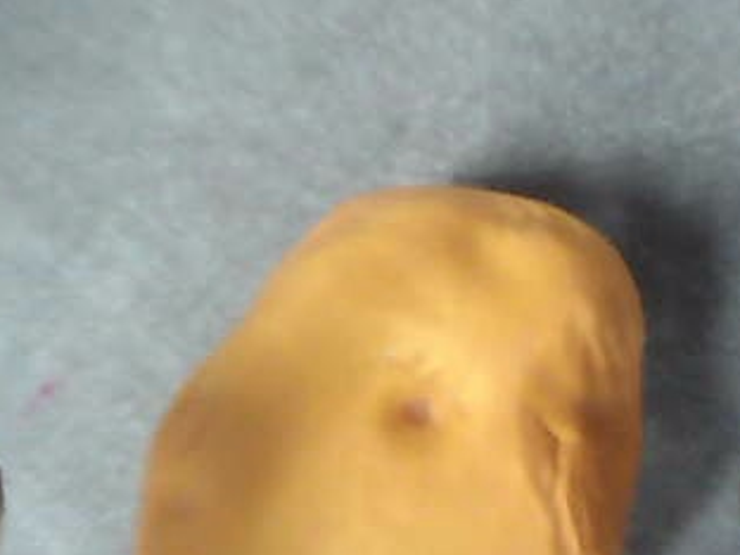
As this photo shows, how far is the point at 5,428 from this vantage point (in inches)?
7.67

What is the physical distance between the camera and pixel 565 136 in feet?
0.59

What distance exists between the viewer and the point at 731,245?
0.17 m

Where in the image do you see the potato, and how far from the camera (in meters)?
(394, 487), 0.125 meters

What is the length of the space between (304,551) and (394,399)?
0.067 ft

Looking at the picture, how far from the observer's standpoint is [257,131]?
19.1 cm

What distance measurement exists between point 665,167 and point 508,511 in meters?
0.08

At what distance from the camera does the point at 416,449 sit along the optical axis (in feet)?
0.41

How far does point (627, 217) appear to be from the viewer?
0.18 m

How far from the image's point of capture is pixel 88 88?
199 millimetres

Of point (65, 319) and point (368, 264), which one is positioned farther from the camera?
point (65, 319)

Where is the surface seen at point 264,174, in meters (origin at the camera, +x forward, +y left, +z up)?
(0.190, 0.019, 0.018)

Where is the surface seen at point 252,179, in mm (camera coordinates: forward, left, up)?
(190, 21, 18)

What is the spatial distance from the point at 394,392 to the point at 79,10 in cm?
11.3

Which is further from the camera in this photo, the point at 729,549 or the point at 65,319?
the point at 65,319

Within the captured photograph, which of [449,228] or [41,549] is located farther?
[41,549]

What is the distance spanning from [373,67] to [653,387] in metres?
0.07

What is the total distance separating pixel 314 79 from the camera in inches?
7.46
